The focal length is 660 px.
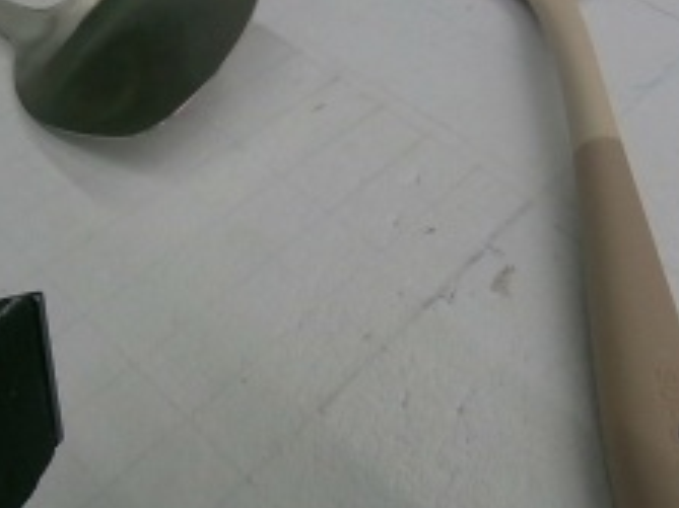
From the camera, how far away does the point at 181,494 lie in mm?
139

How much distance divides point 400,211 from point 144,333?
0.267 feet

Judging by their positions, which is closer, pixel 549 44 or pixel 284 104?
pixel 284 104

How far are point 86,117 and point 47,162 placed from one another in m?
0.018

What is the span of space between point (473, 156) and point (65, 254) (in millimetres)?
127

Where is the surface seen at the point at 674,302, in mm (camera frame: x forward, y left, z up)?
(170, -83, -12)

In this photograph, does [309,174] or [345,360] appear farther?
[309,174]

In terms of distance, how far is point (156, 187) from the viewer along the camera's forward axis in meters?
0.192

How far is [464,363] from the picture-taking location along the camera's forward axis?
0.168 meters

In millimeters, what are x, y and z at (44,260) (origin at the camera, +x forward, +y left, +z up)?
(172, 79, -2)

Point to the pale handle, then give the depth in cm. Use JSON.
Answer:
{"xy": [628, 348], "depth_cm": 15.9}

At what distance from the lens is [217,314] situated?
0.550 feet

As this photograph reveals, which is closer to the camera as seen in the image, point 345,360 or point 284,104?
point 345,360

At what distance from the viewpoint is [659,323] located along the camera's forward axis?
0.528 ft

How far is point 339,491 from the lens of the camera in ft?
0.470

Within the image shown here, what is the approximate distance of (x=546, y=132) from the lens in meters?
0.226

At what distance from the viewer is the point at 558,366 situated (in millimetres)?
170
